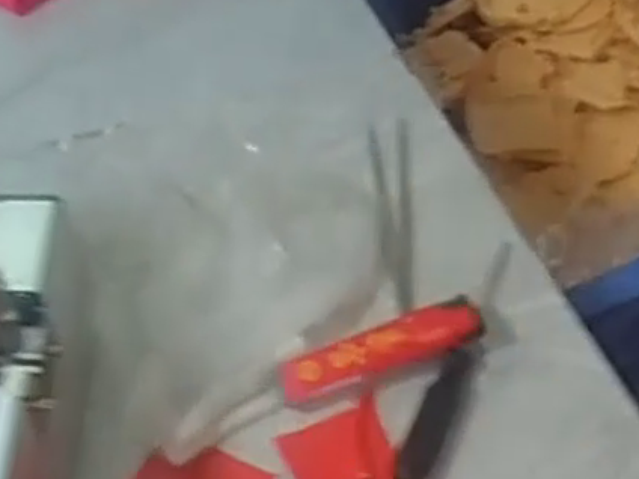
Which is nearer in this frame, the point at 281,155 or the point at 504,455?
the point at 504,455

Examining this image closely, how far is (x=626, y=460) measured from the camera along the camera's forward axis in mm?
355

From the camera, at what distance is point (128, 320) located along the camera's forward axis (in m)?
0.373

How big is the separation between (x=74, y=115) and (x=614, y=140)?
452 millimetres

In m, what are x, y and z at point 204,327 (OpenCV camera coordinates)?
(-0.046, 0.035, 0.371)

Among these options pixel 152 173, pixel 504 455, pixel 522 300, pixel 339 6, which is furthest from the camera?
pixel 339 6

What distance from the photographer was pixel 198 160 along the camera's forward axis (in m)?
0.439

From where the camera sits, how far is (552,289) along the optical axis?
15.70 inches

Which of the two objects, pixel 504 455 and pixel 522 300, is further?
pixel 522 300

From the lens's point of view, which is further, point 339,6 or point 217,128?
point 339,6

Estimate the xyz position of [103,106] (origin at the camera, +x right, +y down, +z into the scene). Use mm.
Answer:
(-106, -65, 460)

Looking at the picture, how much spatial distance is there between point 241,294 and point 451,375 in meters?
0.086

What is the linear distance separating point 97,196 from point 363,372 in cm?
15.0

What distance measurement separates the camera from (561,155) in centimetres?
76.2

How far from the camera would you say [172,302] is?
0.373m

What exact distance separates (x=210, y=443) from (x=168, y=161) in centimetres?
14.8

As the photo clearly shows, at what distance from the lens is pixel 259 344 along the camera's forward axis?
0.369 metres

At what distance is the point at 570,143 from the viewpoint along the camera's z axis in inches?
30.16

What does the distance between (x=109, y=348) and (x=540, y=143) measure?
488 millimetres

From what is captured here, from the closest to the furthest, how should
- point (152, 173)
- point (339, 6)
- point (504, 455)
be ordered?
1. point (504, 455)
2. point (152, 173)
3. point (339, 6)

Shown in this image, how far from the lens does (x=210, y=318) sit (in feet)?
1.217

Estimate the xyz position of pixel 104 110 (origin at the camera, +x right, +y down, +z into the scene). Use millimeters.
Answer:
(-105, -63, 459)

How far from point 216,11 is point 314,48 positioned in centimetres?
5.9
